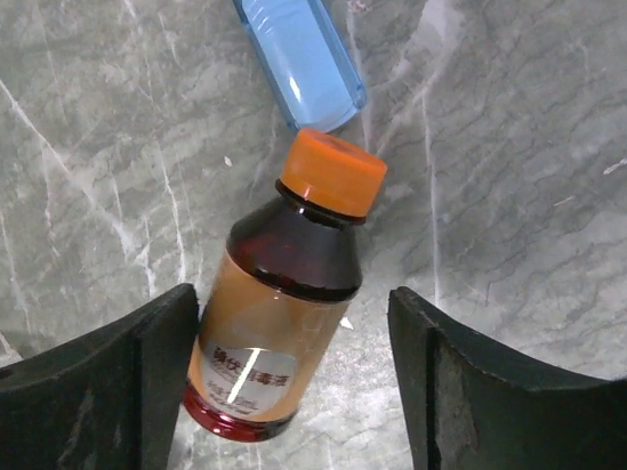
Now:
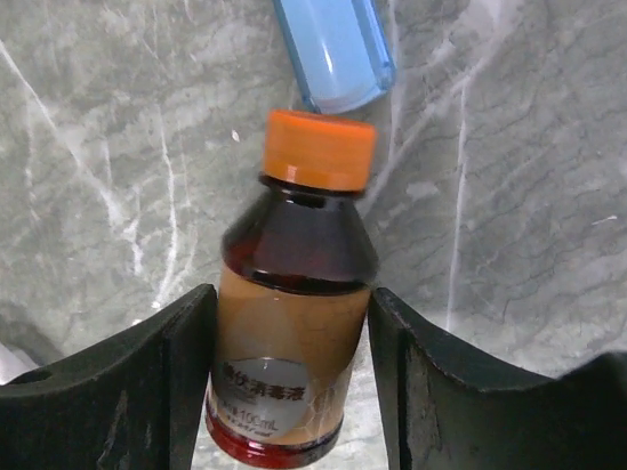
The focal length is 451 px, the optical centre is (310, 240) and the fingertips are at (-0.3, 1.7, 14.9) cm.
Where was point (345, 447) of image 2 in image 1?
[359, 438]
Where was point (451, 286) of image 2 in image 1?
[436, 276]
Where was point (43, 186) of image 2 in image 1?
[62, 225]
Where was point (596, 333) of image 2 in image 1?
[573, 305]
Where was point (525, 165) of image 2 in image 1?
[487, 160]
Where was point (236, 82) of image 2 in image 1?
[224, 114]
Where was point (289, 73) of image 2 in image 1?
[269, 101]
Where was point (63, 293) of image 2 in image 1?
[87, 320]
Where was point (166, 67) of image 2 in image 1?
[161, 108]
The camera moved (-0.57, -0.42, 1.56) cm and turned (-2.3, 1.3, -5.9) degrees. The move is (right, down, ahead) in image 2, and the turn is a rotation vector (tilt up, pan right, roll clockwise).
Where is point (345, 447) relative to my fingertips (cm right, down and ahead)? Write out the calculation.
In image 1: (359, 438)
Lens distortion: small
With the camera's turn undone = (359, 438) rotated by (2.3, -1.3, 5.9) degrees = (329, 420)
Disparity in y = 420 − 447 = -27 px
Pixels from centre = 420 − 240 = 180 px
Depth = (focal length × move down − pixels from centre × move ahead) / disparity = (451 × (-0.42) − 180 × 1.56) / (-27) = (-189.42 − 280.8) / (-27) = -470.22 / (-27) = 17.4 cm
Right of the camera = (x − centre x) × depth / focal length = (345 − 310) × 17.4 / 451 = 1.4 cm
Down from the camera = (y − centre y) × depth / focal length = (447 − 240) × 17.4 / 451 = 8.0 cm
From the fingertips = (right, down, depth) − fingertips = (1.4, 8.0, 17.4) − (-0.3, 1.7, 14.9) = (1.7, 6.3, 2.5) cm
Between the fingers? no
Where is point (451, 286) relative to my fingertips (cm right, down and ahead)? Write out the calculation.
In image 1: (436, 276)
Lens distortion: small
With the camera's turn undone = (436, 276) rotated by (2.3, -1.3, 5.9) degrees = (421, 270)
Disparity in x = 421 − 451 = -30 px
Pixels from centre = 421 − 310 = 111 px
Depth = (focal length × move right − pixels from centre × move ahead) / disparity = (451 × (-0.57) − 111 × 1.56) / (-30) = (-257.07 − 173.16) / (-30) = -430.23 / (-30) = 14.3 cm
Right of the camera = (x − centre x) × depth / focal length = (451 − 310) × 14.3 / 451 = 4.5 cm
Down from the camera = (y − centre y) × depth / focal length = (286 − 240) × 14.3 / 451 = 1.5 cm
From the fingertips = (right, down, depth) − fingertips = (4.5, 1.5, 14.3) − (-0.3, 1.7, 14.9) = (4.8, -0.2, -0.6) cm
Between the fingers? maybe
